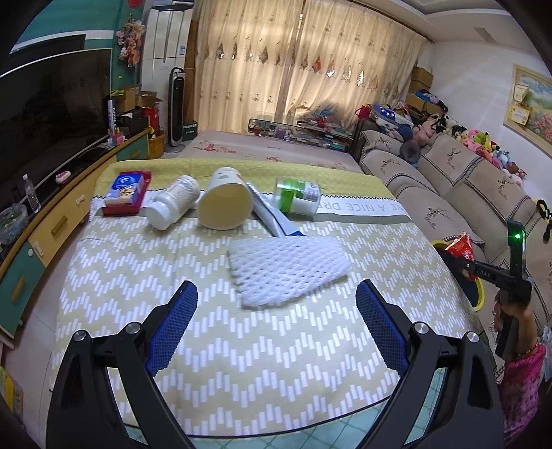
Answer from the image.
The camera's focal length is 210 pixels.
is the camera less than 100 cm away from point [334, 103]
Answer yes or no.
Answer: no
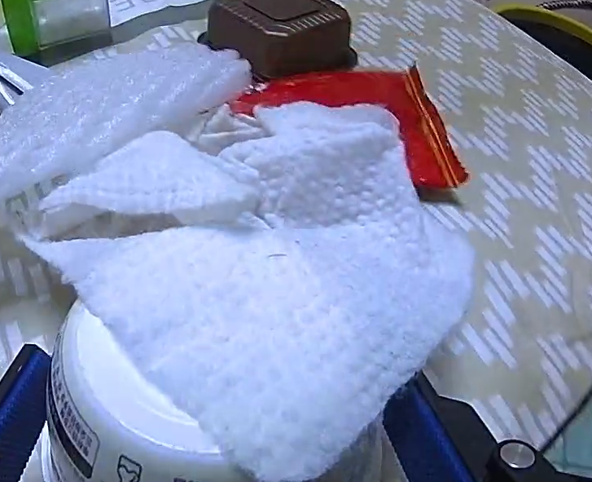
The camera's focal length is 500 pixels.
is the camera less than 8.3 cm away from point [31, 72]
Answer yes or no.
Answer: no
